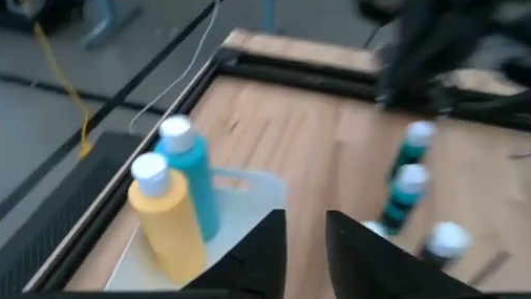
Find: distance between gripper tips and the smooth white tray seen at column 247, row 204. A rough figure will do. -> 346 millimetres
Closer to the jaws, the blue bottle seen at column 407, row 190 or is it the white cap seen at column 151, row 165? -> the white cap
Moving forward 90 millimetres along where it's aimed, does the hand stay short of the yellow bottle seen at column 161, row 200? -> yep
Lateral shift needed to align the end effector with the yellow bottle seen at column 161, row 200? A rough figure will do. -> left by 105 millimetres
